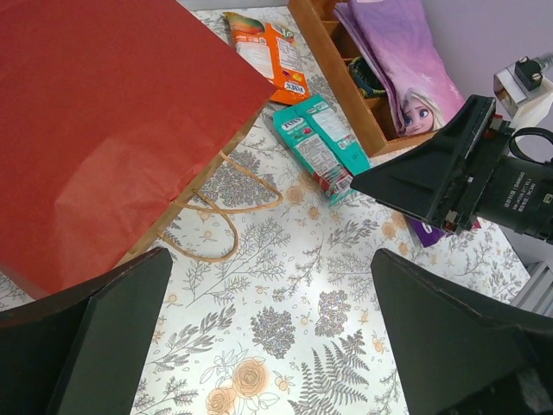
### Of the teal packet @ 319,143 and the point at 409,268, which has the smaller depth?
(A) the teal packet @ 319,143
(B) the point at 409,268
(B) the point at 409,268

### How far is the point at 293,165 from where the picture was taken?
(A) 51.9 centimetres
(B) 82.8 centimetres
(A) 51.9 centimetres

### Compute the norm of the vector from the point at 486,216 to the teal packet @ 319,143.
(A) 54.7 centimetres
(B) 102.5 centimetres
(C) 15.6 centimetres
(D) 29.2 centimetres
(D) 29.2 centimetres

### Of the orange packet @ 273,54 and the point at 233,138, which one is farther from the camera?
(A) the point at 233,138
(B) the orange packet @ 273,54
(B) the orange packet @ 273,54

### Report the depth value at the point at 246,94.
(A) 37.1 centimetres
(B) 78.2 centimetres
(A) 37.1 centimetres

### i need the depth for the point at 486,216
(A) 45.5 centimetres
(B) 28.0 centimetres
(B) 28.0 centimetres

